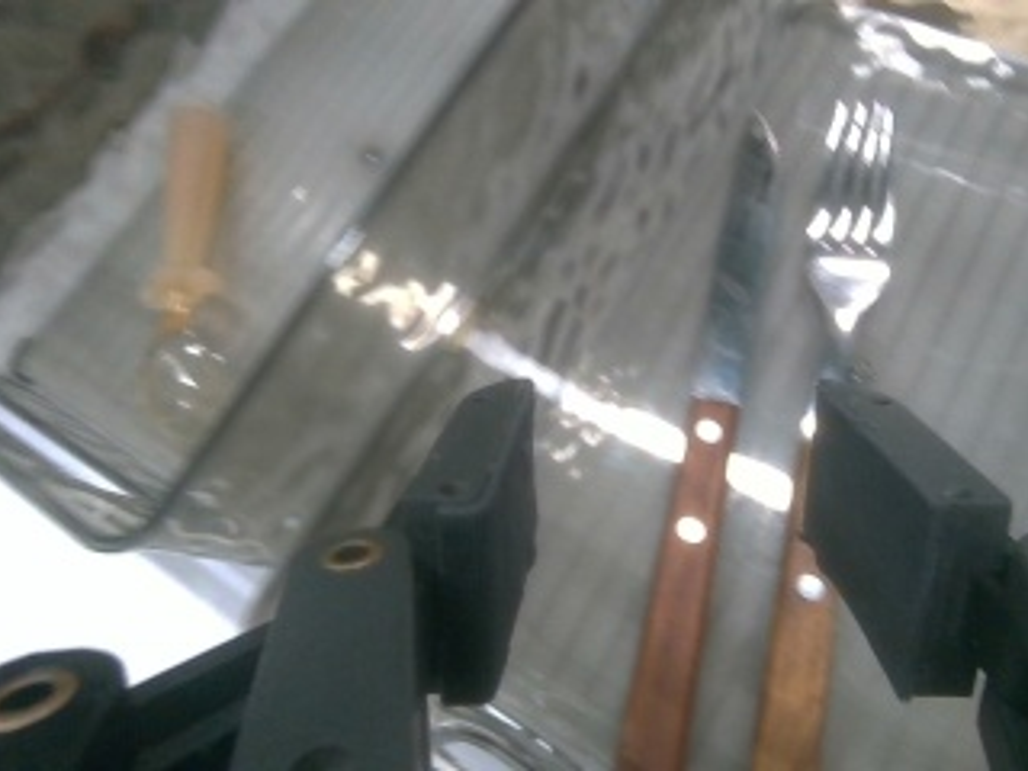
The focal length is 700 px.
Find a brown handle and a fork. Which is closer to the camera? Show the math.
Brown handle: at (653, 730), depth ~ 17.4 cm
Fork: at (849, 232), depth ~ 21.5 cm
Compare the depths: 17.4 < 21.5
Answer: brown handle
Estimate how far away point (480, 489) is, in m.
0.075
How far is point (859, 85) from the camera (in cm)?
23.4
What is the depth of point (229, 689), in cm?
6.3
